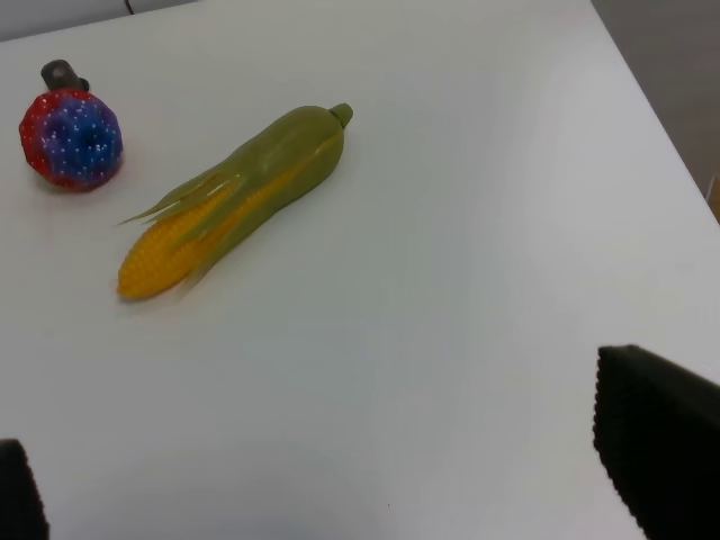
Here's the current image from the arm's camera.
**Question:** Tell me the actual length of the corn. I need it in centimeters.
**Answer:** roughly 17.7 centimeters

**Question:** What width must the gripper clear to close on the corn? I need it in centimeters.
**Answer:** roughly 4.8 centimeters

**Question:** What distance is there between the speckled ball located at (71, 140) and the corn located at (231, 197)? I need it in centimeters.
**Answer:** roughly 11.7 centimeters

